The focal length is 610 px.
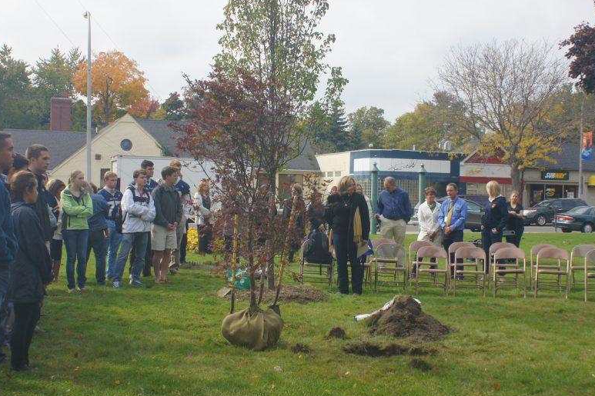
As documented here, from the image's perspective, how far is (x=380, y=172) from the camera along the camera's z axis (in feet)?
147

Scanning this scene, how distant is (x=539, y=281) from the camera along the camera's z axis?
41.7ft

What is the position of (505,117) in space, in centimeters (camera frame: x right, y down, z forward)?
(1361, -529, 3971)

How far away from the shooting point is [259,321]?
21.8ft

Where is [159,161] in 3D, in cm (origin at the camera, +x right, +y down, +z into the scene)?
(-557, -149, 2466)

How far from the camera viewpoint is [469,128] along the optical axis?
41415 millimetres

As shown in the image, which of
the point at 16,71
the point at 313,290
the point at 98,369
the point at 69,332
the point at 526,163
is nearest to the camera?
the point at 98,369

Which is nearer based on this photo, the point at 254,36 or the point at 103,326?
the point at 103,326

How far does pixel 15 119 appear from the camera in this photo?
234 feet

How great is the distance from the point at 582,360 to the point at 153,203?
279 inches

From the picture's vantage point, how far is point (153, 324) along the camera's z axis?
7646 mm

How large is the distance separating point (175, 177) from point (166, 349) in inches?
190

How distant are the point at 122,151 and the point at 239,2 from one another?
1650 inches

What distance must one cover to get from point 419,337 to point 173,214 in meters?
5.38

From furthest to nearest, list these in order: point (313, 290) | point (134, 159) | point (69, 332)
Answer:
point (134, 159) > point (313, 290) > point (69, 332)

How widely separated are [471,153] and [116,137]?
93.7ft

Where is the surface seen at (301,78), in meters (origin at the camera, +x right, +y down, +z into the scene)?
(0.07, -2.06, 10.51)

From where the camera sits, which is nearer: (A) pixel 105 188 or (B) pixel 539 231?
(A) pixel 105 188

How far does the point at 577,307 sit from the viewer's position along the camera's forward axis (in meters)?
9.36

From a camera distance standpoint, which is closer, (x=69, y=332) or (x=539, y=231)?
(x=69, y=332)

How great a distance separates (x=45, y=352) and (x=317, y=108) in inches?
241

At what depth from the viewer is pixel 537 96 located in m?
38.6

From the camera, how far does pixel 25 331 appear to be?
5470mm
